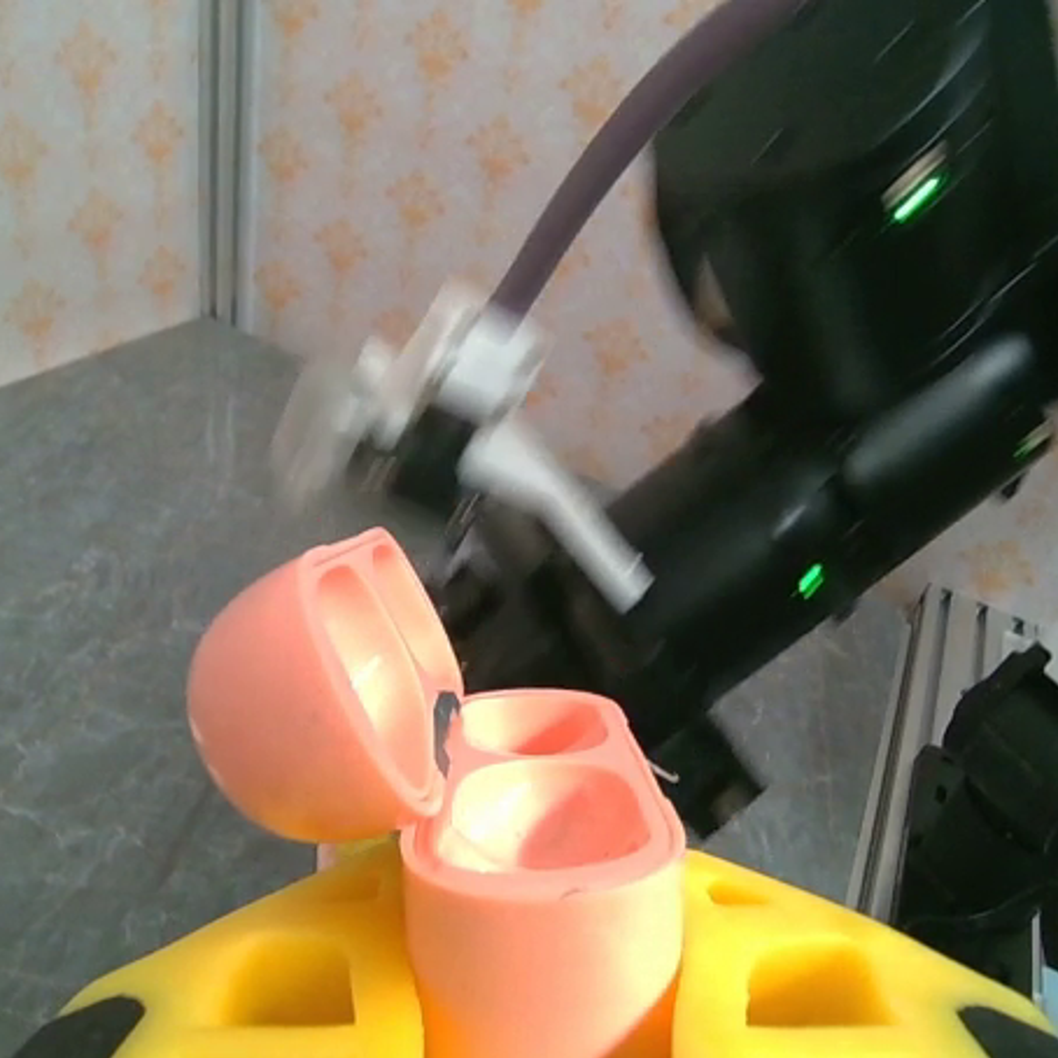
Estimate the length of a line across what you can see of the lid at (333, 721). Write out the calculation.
Real span ≈ 2.0 cm
Endpoints: (276, 570), (376, 836)
Span in pixels = √((376 − 276)² + (836 − 570)²) = 284 px
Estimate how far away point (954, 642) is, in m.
0.699
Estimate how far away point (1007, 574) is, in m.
0.732
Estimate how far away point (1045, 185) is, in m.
0.176
